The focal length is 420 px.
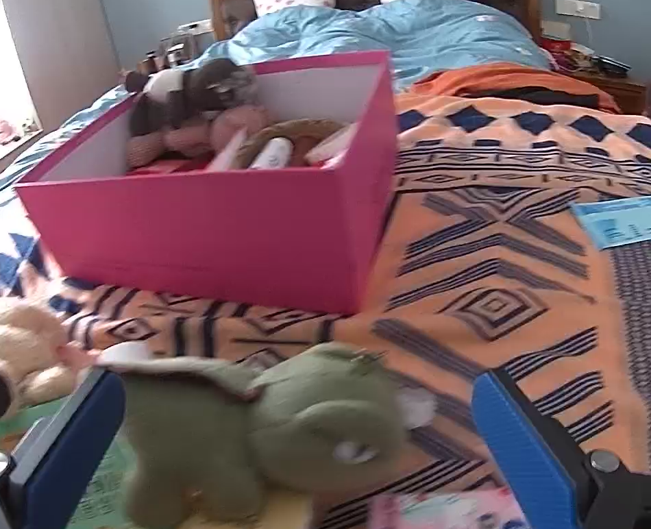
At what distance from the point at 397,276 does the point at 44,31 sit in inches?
109.90

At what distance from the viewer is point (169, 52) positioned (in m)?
2.25

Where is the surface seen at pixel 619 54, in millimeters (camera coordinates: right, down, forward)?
(1558, -1067, 1599)

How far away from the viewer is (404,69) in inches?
42.01

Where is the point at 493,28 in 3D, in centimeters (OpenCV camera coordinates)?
(64.0, -86.4, 130.0)

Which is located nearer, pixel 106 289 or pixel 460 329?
pixel 460 329

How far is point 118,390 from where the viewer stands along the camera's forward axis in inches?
4.05

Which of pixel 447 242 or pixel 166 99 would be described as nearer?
pixel 447 242

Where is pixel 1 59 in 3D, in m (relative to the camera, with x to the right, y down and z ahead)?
(-1.949, -1.250, 1.767)

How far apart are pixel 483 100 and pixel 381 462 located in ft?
1.71

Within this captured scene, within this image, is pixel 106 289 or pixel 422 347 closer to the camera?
pixel 422 347

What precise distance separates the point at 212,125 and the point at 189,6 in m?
2.38

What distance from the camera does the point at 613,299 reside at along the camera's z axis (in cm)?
23.9

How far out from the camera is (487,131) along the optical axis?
44.8 cm

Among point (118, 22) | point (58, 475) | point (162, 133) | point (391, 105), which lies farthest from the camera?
point (118, 22)

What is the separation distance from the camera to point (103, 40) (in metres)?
2.35

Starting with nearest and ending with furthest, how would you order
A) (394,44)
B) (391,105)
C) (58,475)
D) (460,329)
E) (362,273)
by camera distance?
1. (58,475)
2. (460,329)
3. (362,273)
4. (391,105)
5. (394,44)

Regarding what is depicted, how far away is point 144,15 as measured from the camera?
7.456 ft

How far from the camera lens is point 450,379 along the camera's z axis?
22.6 centimetres

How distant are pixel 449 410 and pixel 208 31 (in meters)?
2.62

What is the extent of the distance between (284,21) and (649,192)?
1855mm

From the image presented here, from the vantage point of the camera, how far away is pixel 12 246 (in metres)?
0.42

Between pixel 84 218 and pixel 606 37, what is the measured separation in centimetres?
237.5
